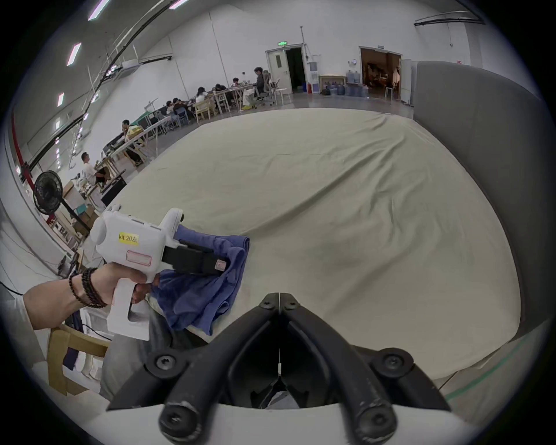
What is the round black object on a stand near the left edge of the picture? A fan
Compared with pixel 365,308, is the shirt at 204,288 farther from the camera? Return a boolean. true
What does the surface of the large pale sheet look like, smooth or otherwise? Wrinkled, with long creases
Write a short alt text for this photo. A hand holds a white handheld device over a blue cloth on a large covered table in a workshop with people seated in the background.
